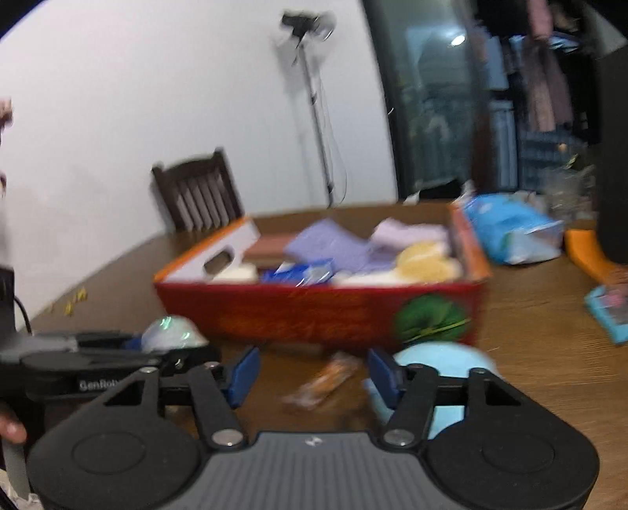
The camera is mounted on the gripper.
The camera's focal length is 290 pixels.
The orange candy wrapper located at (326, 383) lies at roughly 21.1 centimeters from the camera.
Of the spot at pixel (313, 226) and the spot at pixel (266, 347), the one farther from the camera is the spot at pixel (313, 226).
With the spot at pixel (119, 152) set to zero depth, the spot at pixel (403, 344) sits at -50.5 centimeters.
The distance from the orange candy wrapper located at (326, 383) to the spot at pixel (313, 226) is 24.2 centimeters.
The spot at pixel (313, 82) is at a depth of 149.7 centimeters.
